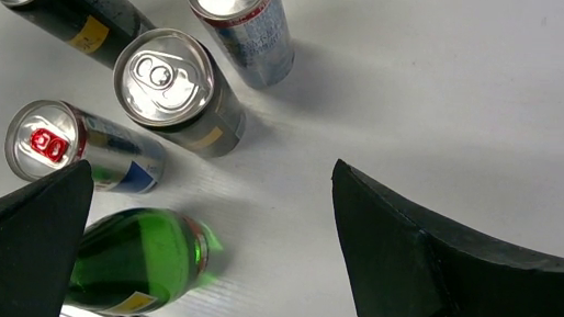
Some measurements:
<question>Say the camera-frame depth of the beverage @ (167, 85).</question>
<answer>Depth: 22.3 cm.</answer>
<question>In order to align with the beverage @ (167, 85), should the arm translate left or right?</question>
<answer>Confirmed: left.</answer>
